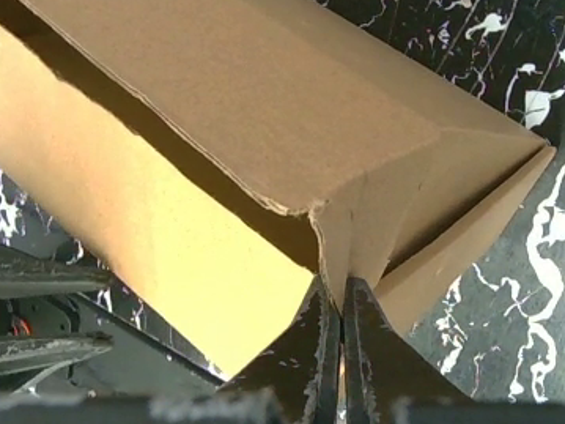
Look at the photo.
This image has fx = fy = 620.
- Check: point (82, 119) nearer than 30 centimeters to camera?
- yep
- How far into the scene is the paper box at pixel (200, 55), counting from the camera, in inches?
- 6 inches
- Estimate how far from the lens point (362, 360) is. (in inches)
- 3 inches
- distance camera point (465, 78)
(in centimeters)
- 32 centimeters
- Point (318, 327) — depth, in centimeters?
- 11 centimeters
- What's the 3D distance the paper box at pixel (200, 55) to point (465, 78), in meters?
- 0.21 meters
